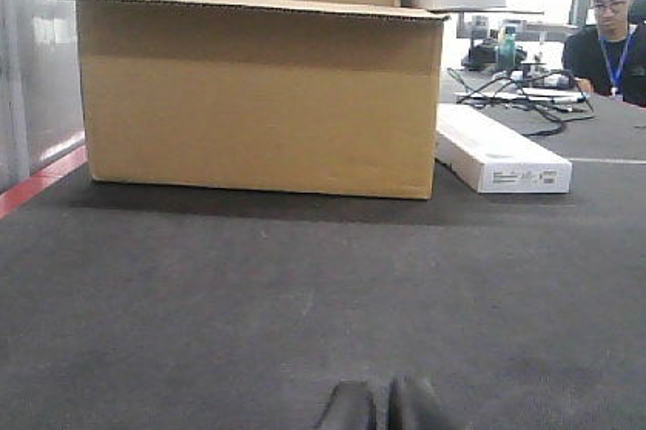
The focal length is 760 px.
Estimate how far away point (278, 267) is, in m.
0.749
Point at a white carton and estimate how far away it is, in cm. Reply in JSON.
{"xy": [486, 151], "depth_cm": 114.1}
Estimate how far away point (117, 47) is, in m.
0.951
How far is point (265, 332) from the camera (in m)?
0.603
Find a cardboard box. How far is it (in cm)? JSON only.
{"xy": [211, 90], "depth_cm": 96.7}
